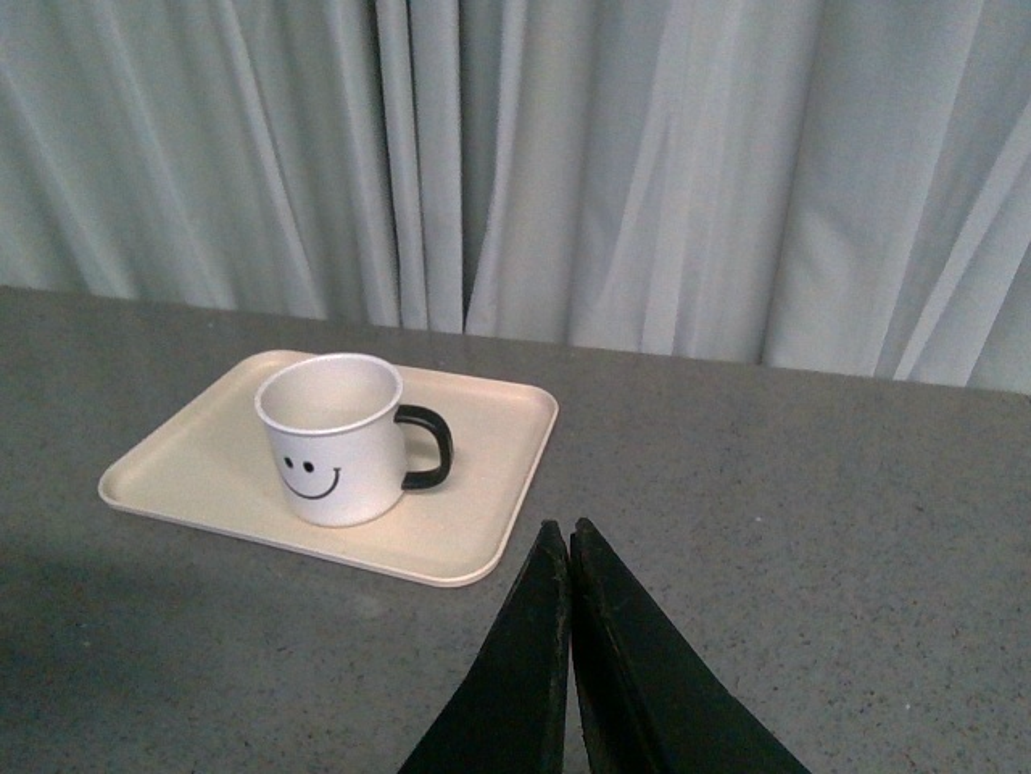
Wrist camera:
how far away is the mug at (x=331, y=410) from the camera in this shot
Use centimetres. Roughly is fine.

46

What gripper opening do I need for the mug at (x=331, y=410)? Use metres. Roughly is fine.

0.10

